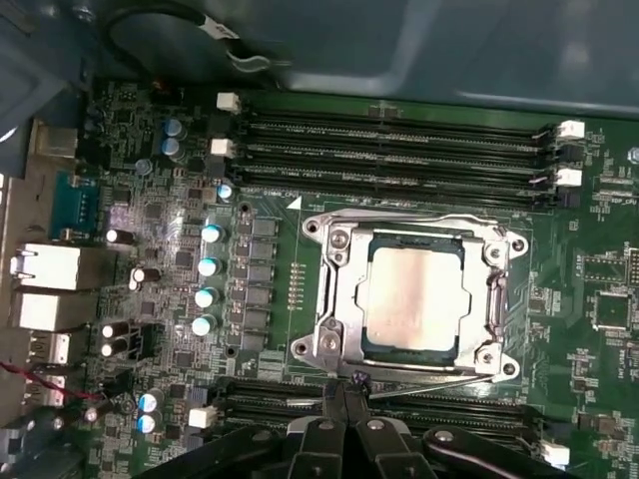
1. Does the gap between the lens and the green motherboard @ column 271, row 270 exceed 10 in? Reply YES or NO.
NO
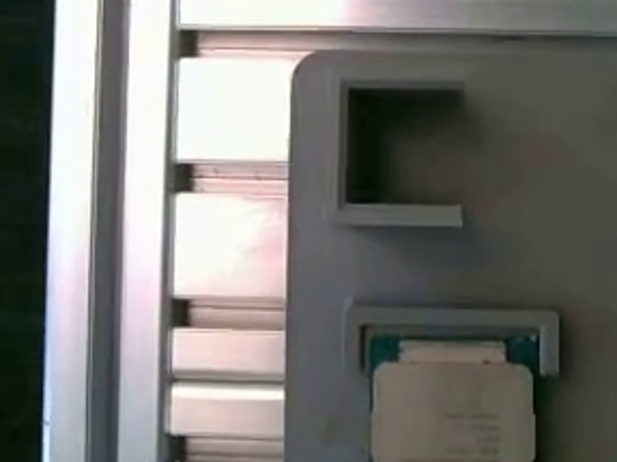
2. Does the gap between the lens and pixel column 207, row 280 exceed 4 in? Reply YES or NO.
YES
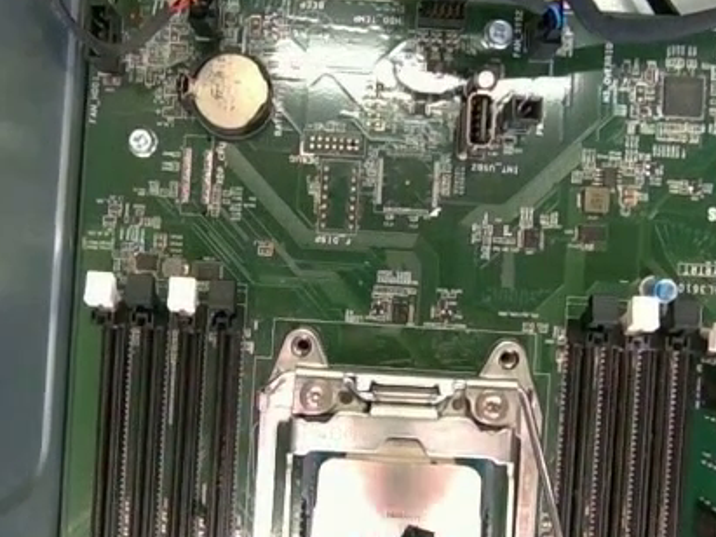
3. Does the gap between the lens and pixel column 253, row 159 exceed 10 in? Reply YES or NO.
NO
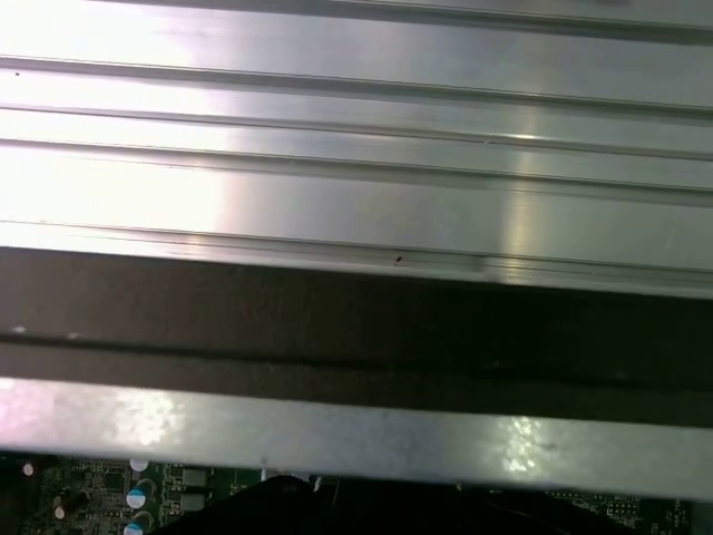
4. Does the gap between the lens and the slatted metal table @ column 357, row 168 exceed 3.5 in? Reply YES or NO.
YES
